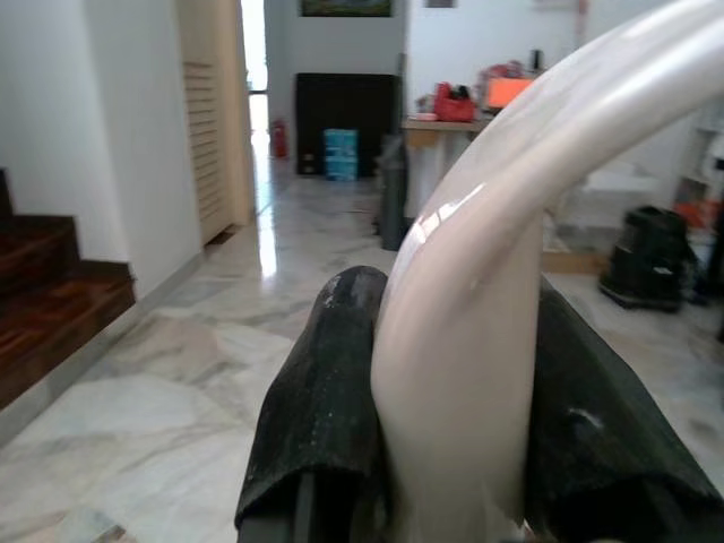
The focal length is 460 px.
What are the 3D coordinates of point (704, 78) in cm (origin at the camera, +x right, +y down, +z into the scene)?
(4.2, -2.3, 5.6)

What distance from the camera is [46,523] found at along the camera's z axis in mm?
937

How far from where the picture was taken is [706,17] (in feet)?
0.183

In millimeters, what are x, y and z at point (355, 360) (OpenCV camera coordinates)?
(-1, 13, 63)

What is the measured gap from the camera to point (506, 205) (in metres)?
0.060

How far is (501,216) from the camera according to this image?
0.060m

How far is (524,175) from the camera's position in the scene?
0.061 metres

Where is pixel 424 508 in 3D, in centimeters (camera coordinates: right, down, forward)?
(0.9, 3.3, 6.2)

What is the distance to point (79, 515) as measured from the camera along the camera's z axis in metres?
0.952

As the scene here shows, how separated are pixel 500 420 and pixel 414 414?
0.011 m

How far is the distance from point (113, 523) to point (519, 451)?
1.149m

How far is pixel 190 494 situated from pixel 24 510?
333 millimetres

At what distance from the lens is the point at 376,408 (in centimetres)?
5.9

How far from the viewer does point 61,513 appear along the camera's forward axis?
955 mm

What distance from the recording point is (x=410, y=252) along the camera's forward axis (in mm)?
60
